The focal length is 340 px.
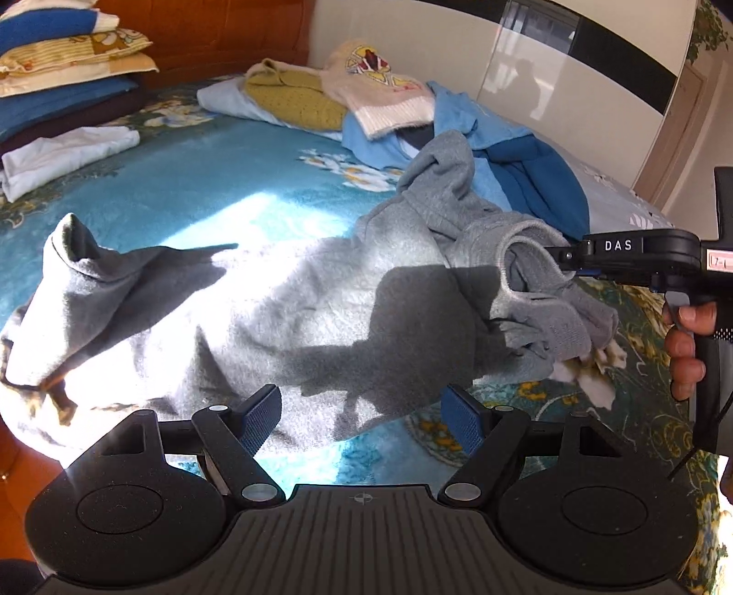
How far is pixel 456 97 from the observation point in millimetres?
561

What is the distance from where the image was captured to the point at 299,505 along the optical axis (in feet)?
0.186

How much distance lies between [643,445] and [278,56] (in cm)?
179.1

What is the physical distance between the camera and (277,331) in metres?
0.228

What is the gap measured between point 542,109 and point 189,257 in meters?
1.922

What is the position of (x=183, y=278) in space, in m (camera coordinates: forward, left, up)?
(0.235, 0.136, 0.026)

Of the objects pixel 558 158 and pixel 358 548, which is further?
pixel 558 158

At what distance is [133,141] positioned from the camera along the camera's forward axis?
1.431 feet

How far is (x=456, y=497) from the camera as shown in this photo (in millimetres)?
59

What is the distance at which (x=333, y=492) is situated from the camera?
0.061 m

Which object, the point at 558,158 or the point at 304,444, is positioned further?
the point at 558,158

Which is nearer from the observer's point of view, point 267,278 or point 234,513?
point 234,513

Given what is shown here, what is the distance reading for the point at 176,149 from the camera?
46.2 cm

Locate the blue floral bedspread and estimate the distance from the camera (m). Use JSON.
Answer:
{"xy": [197, 174], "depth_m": 0.405}

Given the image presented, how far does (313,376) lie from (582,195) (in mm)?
562

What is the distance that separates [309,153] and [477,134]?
294 mm

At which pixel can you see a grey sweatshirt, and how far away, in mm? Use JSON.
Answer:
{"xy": [284, 298], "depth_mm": 249}

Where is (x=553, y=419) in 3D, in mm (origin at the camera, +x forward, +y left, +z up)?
(227, -147, -83)

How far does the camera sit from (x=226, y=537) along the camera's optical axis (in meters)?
0.047
